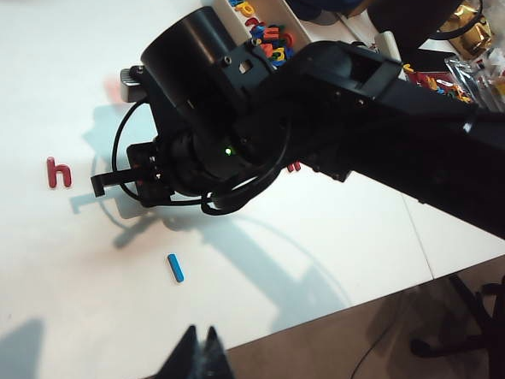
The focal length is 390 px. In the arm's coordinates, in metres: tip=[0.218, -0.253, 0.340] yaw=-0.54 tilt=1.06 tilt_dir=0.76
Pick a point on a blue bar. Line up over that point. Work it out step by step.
Blue bar: at (172, 257)
Going straight down, the gripper lands at: (68, 376)
Error right in the image ≈ 0.078 m
Error up in the image ≈ 0.118 m
Image right, in the arm's axes = (cos(yaw), sin(yaw)) = (cos(-0.54), sin(-0.54)) = (0.858, -0.514)
Image up, in the arm's axes = (-sin(yaw), cos(yaw)) = (0.514, 0.858)
Move = error right × image right + error up × image up = 0.078 × (0.858, -0.514) + 0.118 × (0.514, 0.858) = (0.128, 0.061) m
Target = tip + move = (0.218, -0.253) + (0.128, 0.061) = (0.346, -0.192) m
Length of the move = √(0.128² + 0.061²) = 0.142 m
Lined up before the move (within 0.02 m)? 0.142 ≥ 0.02, so no
